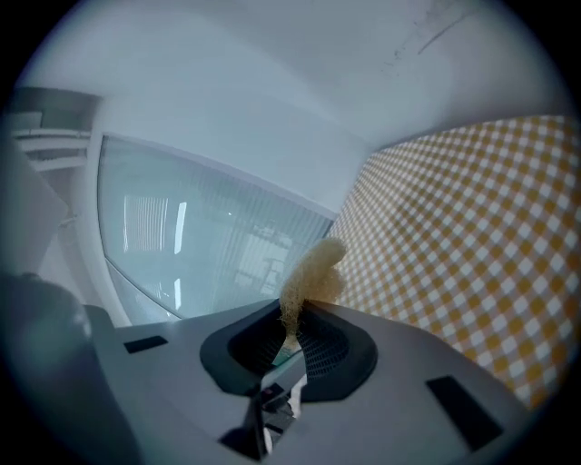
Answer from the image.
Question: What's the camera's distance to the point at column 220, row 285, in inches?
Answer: 25.1 in.

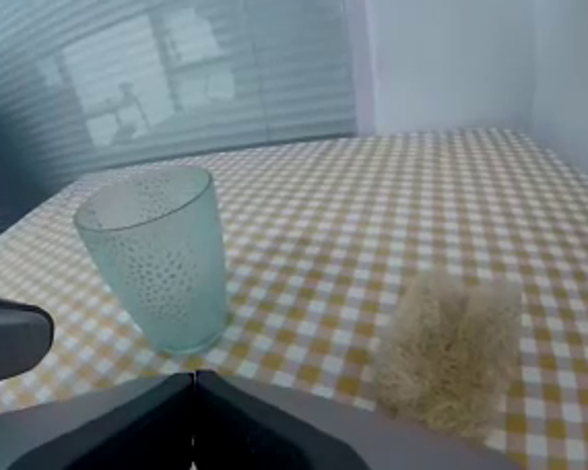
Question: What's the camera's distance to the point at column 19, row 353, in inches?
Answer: 2.5 in.

